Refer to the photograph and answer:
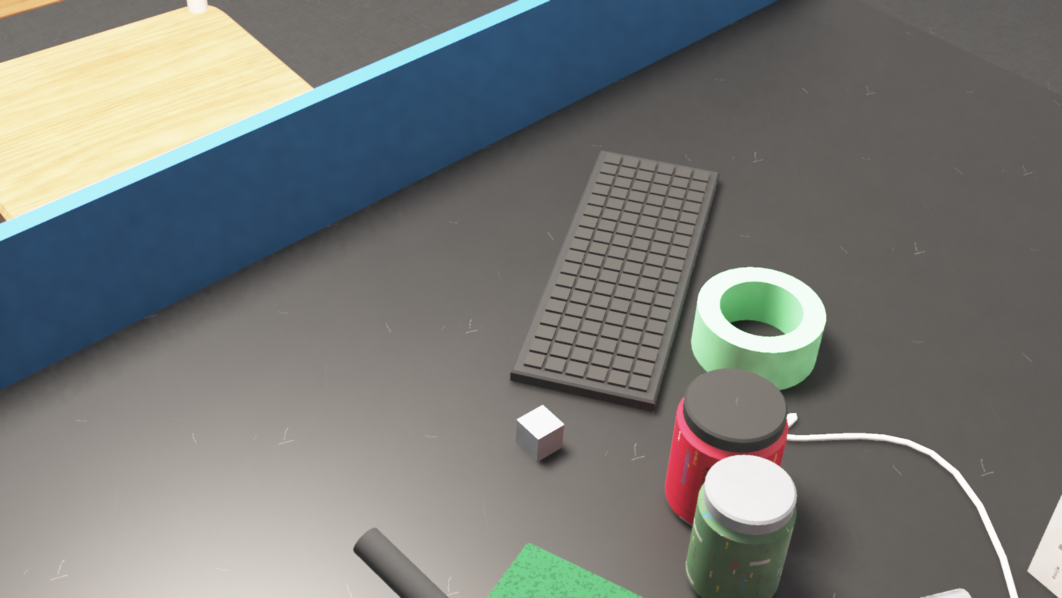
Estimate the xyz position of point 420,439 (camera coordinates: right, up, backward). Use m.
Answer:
(-0.093, -0.118, -1.152)

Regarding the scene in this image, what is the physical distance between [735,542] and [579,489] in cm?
17.7

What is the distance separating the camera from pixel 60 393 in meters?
1.174

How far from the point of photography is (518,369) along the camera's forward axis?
120.1 centimetres

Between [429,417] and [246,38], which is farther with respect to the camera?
[246,38]

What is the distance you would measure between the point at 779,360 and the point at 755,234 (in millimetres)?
228

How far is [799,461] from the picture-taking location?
115.1cm

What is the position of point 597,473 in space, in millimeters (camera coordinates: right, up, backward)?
(55, -145, -1131)

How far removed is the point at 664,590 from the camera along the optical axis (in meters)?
1.044

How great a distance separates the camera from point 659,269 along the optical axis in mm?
1309

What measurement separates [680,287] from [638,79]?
391 millimetres

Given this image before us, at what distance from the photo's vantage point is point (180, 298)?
1.271m

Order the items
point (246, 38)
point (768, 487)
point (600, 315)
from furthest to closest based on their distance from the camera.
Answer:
1. point (246, 38)
2. point (600, 315)
3. point (768, 487)

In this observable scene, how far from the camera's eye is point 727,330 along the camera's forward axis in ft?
3.937

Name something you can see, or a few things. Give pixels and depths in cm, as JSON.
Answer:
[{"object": "keyboard", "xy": [619, 282], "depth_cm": 129.1}, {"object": "cube", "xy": [539, 433], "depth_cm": 112.4}]

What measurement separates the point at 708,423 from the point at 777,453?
6.0cm

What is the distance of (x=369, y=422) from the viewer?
1.164 metres
